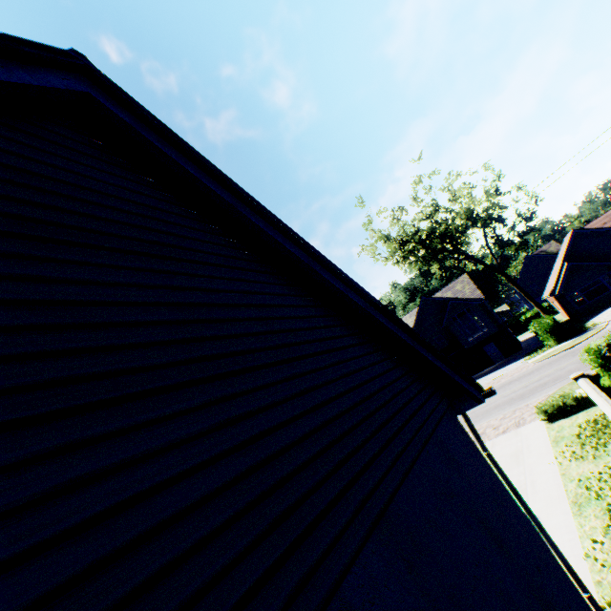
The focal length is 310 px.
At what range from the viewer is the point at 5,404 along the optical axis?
1.28 m

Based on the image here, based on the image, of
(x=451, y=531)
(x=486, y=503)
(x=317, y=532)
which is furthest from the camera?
(x=486, y=503)

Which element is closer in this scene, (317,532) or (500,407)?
(317,532)

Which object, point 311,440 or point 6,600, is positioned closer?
point 6,600

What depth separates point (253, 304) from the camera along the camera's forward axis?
2996mm

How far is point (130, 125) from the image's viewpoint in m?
2.62

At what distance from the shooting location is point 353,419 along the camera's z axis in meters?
2.98

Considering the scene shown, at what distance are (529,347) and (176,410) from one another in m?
40.1

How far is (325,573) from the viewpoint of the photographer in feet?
5.93

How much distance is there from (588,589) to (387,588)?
203 inches

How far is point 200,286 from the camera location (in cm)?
261

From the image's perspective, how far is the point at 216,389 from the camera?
2072 mm

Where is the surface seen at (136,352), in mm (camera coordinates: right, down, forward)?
(-1012, 284, 1834)

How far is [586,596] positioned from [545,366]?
2032 cm

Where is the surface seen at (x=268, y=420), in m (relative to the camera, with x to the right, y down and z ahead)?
(-0.27, 0.84, 2.22)

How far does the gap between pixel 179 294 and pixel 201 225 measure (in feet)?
3.74

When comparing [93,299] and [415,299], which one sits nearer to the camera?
[93,299]

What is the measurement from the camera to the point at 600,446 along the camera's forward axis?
28.1 feet

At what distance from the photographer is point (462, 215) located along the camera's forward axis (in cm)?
2770

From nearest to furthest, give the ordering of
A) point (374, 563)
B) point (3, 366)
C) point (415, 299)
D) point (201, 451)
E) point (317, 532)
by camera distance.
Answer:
point (3, 366), point (201, 451), point (317, 532), point (374, 563), point (415, 299)

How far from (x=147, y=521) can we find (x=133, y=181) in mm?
2741

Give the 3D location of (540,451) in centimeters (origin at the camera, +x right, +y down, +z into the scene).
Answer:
(786, 486, 1020)

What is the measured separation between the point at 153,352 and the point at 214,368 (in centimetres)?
43
